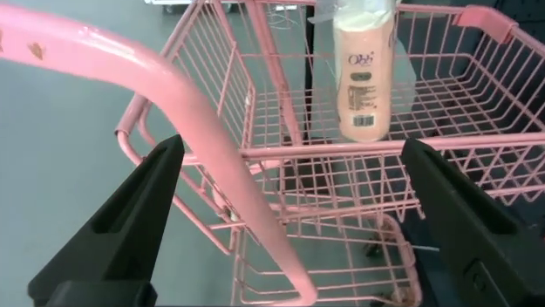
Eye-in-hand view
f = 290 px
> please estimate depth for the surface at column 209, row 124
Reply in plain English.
I'd say 179 millimetres.
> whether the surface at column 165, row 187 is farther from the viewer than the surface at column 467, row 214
Yes
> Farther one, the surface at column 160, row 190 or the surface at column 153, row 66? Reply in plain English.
Farther: the surface at column 153, row 66
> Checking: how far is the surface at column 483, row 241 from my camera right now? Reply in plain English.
78 millimetres or so.
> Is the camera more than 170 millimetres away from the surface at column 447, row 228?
No
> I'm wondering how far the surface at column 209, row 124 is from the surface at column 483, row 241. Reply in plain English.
About 146 millimetres, straight-line.
